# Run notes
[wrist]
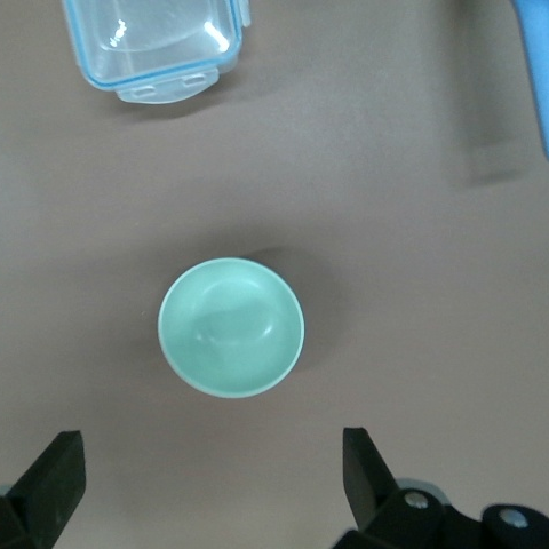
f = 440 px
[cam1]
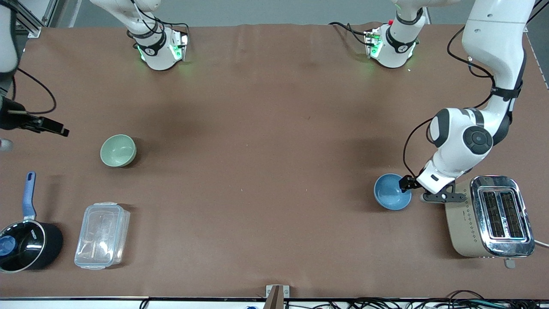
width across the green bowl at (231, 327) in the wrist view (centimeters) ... 14
